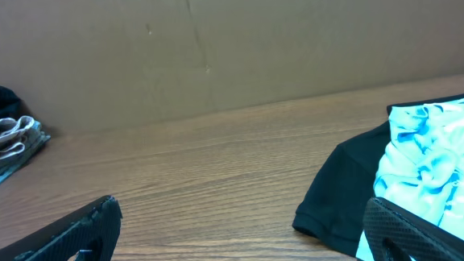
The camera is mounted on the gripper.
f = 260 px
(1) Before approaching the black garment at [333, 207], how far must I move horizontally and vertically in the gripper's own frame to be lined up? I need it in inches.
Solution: You'd move 4 in right and 6 in down.
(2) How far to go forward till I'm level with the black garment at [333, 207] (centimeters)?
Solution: 17 cm ahead.
